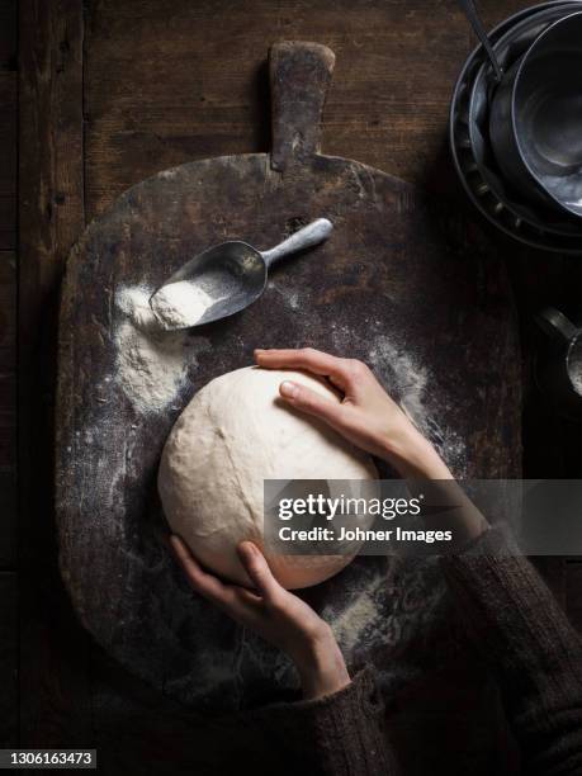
the metal flour scoop long side	200 mm
estimated width of the ball of bread dough	200 mm
the metal flour scoop grip opening	68 mm
